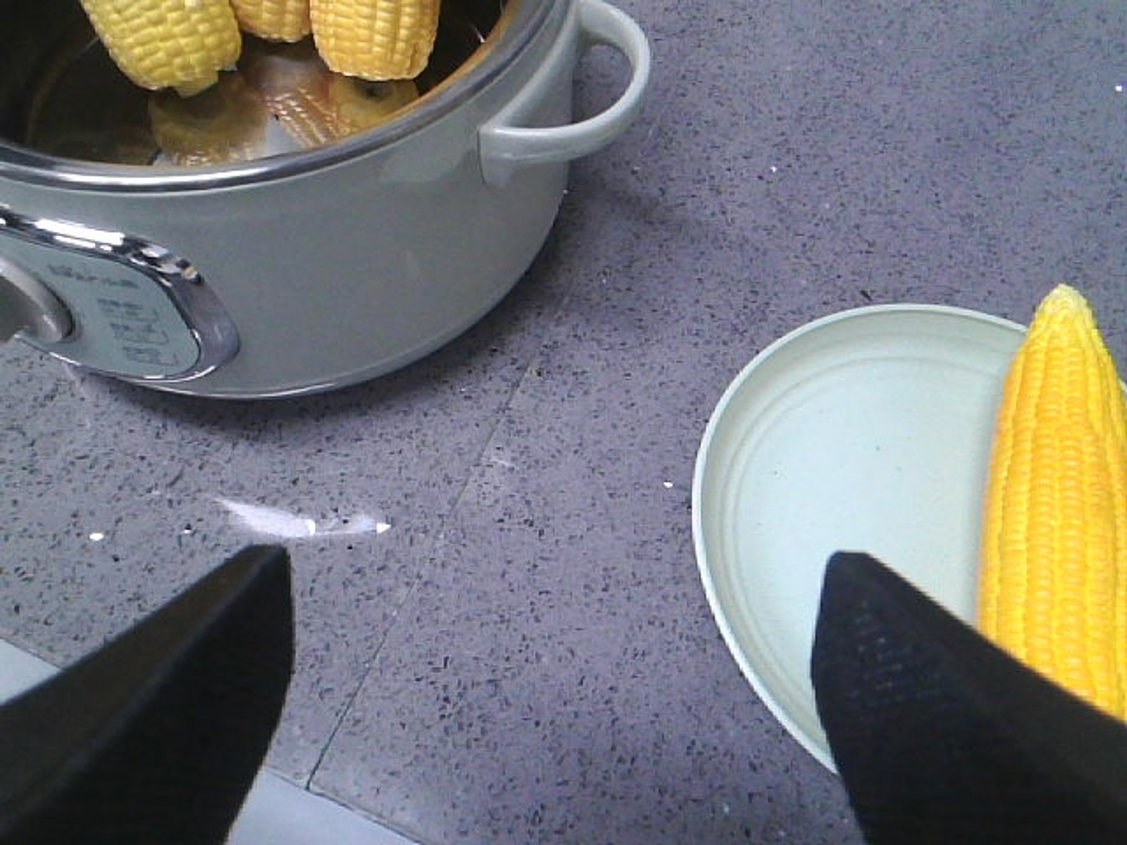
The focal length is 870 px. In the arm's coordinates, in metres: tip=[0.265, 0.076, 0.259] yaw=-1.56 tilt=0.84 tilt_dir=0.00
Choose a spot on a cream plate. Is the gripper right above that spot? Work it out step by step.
Cream plate: pixel (847, 440)
Where the gripper would land: (546, 749)
Offset right in the picture ≈ 0.119 m
Offset up in the picture ≈ 0.118 m
Picture right, in the arm's axes = (cos(yaw), sin(yaw)) = (cos(-1.56), sin(-1.56)) = (0.011, -1.000)
Picture up, in the arm's axes = (-sin(yaw), cos(yaw)) = (1.000, 0.011)
Move = offset right · picture right + offset up · picture up = 0.119 · (0.011, -1.000) + 0.118 · (1.000, 0.011) = (0.119, -0.118) m
Target = tip + move = (0.265, 0.076) + (0.119, -0.118) = (0.384, -0.042) m
Distance to move = √(0.119² + (-0.118)²) = 0.168 m
Lined up (within 0.02 m)? 0.168 ≥ 0.02, so no
